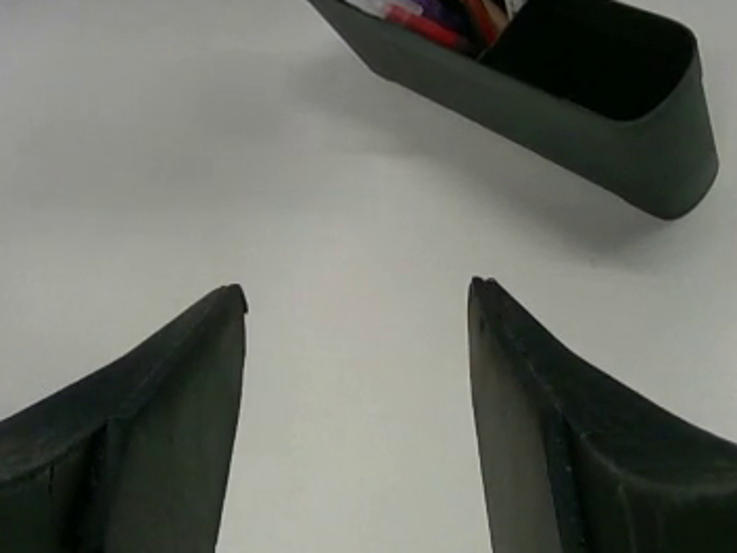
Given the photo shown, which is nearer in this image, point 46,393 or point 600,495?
point 600,495

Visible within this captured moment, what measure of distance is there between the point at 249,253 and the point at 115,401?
1.353ft

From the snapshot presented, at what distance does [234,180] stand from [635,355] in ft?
0.913

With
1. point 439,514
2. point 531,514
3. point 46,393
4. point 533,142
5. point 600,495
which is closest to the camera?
point 600,495

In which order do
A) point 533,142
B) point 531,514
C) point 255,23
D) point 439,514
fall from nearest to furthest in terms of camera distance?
point 531,514
point 439,514
point 533,142
point 255,23

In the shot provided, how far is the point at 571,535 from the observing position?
0.074 meters

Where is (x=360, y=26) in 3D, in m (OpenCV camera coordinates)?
(-0.004, -0.130, 0.419)

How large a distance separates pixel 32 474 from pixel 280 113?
0.483 meters

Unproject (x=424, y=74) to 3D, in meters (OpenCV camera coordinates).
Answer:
(0.030, -0.108, 0.432)

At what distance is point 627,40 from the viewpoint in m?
0.345

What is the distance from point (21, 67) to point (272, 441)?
44.7 cm

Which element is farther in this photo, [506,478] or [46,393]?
[46,393]

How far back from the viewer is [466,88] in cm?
40.6

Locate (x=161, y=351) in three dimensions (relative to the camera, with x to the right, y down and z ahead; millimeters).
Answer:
(-28, 10, 113)

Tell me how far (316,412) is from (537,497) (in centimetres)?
35.8

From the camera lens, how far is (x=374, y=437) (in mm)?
420

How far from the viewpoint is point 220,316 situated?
132 mm

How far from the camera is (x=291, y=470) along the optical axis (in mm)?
435

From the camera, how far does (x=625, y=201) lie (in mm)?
404

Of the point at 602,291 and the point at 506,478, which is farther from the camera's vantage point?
the point at 602,291

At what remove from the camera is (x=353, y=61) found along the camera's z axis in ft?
1.723

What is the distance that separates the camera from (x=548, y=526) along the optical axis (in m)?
0.084

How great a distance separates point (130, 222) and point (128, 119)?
0.303 ft
